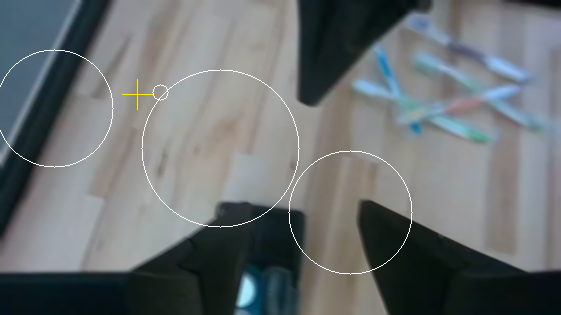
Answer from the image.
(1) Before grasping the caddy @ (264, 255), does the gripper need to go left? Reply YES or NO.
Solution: YES
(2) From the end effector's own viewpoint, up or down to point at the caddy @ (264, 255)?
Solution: down
